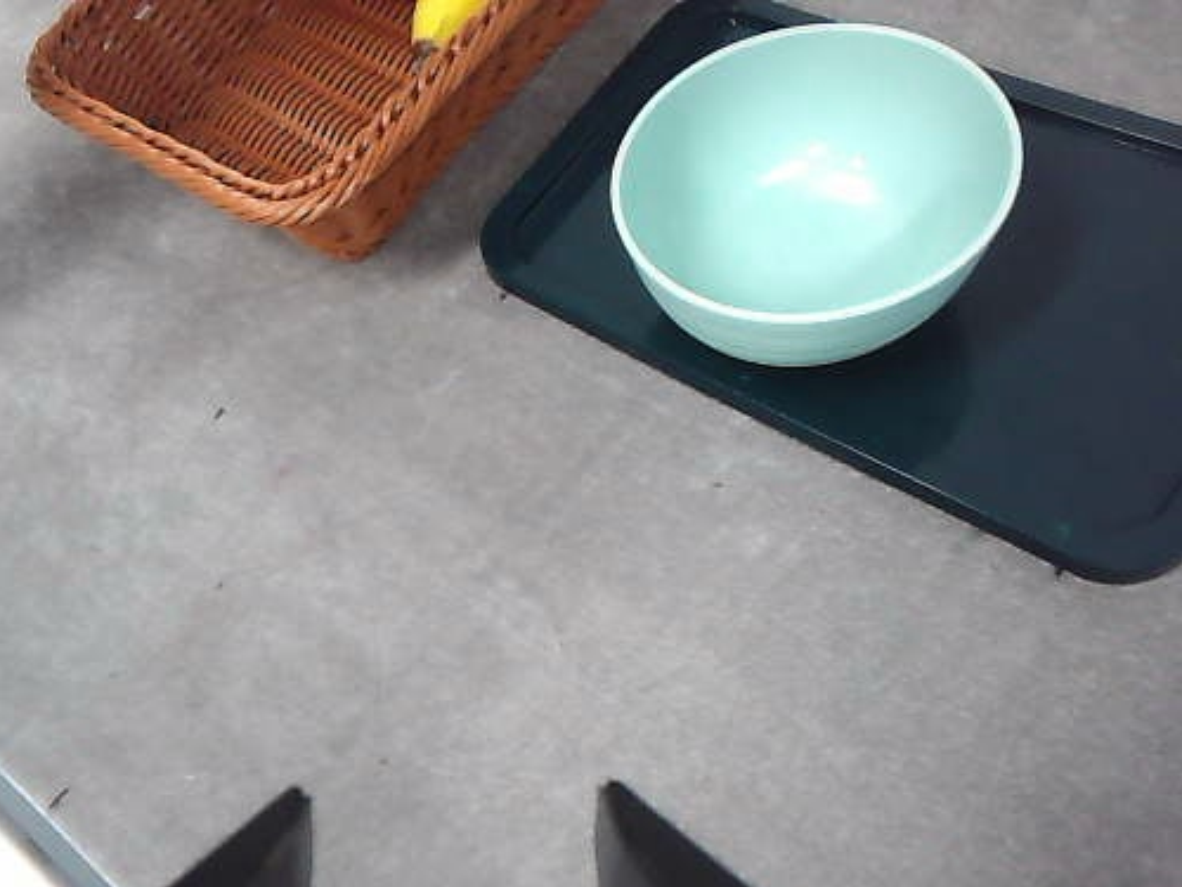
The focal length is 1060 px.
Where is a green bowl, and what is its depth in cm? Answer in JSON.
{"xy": [816, 183], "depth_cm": 38.2}
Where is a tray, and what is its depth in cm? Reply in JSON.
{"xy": [1027, 412], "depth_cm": 33.5}
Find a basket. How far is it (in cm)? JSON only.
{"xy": [291, 112], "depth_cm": 48.0}
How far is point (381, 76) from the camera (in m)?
0.472
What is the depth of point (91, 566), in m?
0.409
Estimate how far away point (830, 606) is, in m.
0.328
